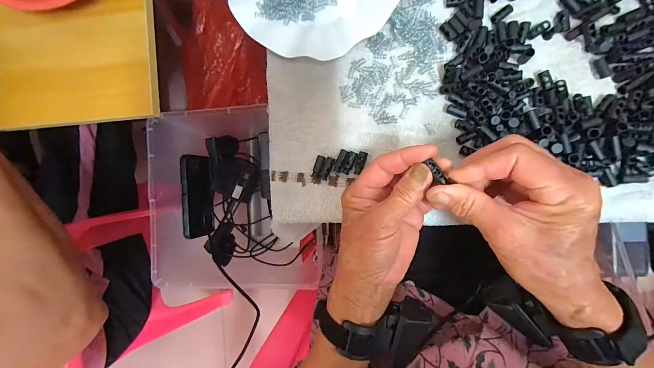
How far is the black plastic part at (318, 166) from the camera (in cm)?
30.0
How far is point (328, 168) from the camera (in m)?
0.295
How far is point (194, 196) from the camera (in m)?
0.582
